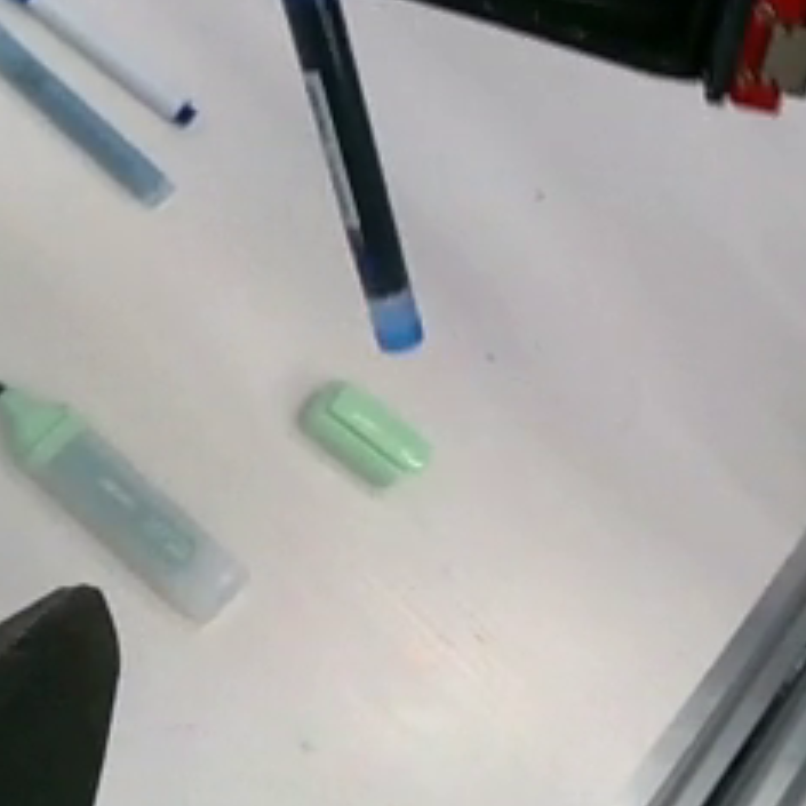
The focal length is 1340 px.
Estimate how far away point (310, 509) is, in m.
0.471
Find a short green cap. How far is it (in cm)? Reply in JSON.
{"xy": [358, 433], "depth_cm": 47.5}
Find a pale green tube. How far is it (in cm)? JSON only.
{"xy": [114, 499], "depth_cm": 42.6}
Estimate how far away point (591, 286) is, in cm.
57.8
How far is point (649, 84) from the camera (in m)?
0.650
